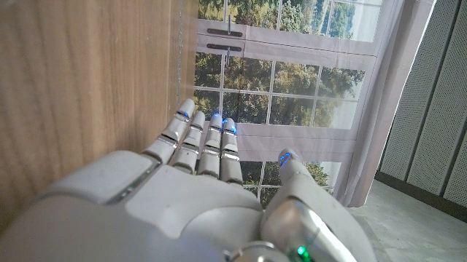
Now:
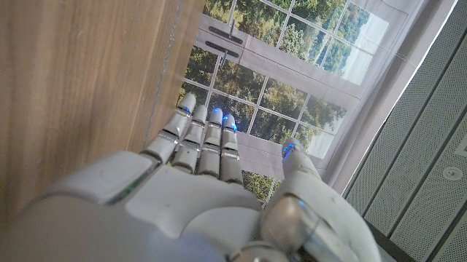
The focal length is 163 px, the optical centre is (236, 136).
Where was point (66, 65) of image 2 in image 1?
[111, 73]
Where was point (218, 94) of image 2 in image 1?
[230, 93]
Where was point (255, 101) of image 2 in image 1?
[267, 89]
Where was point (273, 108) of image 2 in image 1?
[287, 91]
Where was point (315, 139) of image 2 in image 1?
[337, 111]
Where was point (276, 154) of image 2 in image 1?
[301, 137]
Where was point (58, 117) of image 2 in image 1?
[113, 127]
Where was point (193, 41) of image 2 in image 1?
[195, 48]
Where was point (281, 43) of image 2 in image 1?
[280, 23]
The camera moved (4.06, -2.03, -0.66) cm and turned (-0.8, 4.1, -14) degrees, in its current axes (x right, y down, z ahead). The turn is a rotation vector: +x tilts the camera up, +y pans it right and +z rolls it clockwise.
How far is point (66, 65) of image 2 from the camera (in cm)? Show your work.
Match in image 1: (111, 73)
Lens distortion: small
With the camera's turn undone = (111, 73) rotated by (0.8, -4.1, 14) degrees = (112, 35)
Shift in x = 112 - 66 = 46 px
Pixels from centre = 112 - 236 = -124 px
Depth = (focal length · move right - pixels from centre · move ahead) / shift = (163 · 4.06 - (-124) · (-0.66)) / 46 = (661.78 - 81.84) / 46 = 579.94 / 46 = 12.6 cm
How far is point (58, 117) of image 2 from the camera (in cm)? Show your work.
Match in image 1: (113, 127)
Lens distortion: small
With the camera's turn undone = (113, 127) rotated by (0.8, -4.1, 14) degrees = (100, 91)
Shift in x = 100 - 58 = 42 px
Pixels from centre = 100 - 236 = -136 px
Depth = (focal length · move right - pixels from centre · move ahead) / shift = (163 · 4.06 - (-136) · (-0.66)) / 42 = (661.78 - 89.76) / 42 = 572.02 / 42 = 13.6 cm
